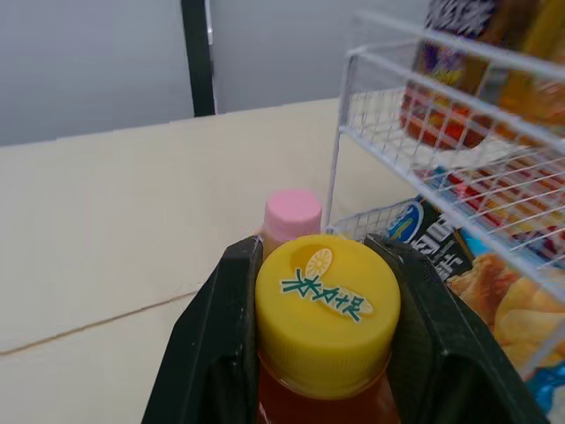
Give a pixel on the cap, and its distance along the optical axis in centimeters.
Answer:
(326,306), 7.0 centimeters

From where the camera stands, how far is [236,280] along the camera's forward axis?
0.072 m

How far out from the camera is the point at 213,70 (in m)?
0.730

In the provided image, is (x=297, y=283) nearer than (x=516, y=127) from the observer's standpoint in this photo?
Yes

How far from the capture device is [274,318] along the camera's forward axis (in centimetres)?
6.9

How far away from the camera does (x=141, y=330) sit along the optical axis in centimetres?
29.0

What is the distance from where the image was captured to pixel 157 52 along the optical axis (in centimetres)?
64.8

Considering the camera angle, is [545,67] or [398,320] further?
[545,67]

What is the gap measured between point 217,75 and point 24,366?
0.633 meters

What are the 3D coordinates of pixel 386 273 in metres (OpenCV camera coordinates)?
(0.022, 0.013, 0.076)

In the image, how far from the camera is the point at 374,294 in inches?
2.84

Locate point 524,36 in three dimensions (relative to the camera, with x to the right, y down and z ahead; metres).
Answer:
(0.131, -0.096, 0.187)

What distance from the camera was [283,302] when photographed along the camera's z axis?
0.071 m

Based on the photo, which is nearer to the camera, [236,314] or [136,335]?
[236,314]

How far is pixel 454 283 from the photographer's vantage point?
0.761 ft

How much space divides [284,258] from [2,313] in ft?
1.108

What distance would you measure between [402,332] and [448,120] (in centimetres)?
19.2

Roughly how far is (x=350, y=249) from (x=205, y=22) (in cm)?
69.7
